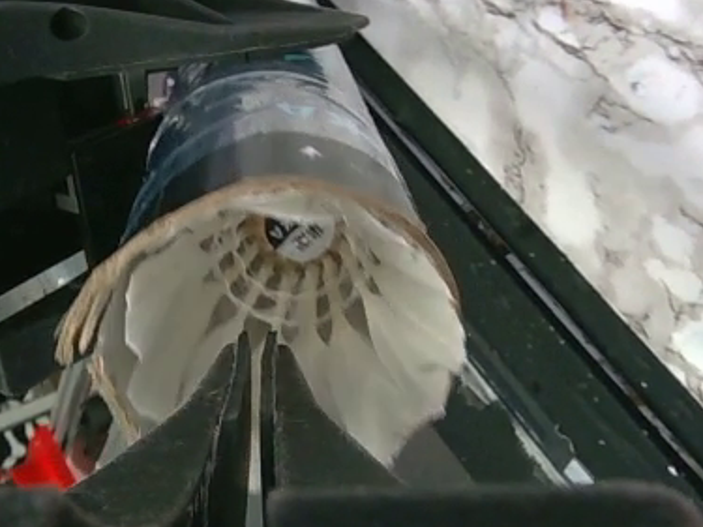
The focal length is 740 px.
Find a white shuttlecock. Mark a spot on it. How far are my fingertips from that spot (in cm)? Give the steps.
Where the fingertips would meet: at (257, 353), depth ≈ 14.9 cm
White shuttlecock: at (302, 261), depth ≈ 16.8 cm
Ahead = object depth − fingertip depth = 16.8 − 14.9 = 1.9 cm
Right of the fingertips ≈ 0.9 cm
Down from the fingertips ≈ -1.8 cm
Distance = √(ahead² + right² + down²) = √(1.9² + 0.9² + (-1.8)²) = 2.8 cm
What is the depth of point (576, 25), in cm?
34.0
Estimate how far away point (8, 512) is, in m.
0.033
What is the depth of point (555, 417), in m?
0.410
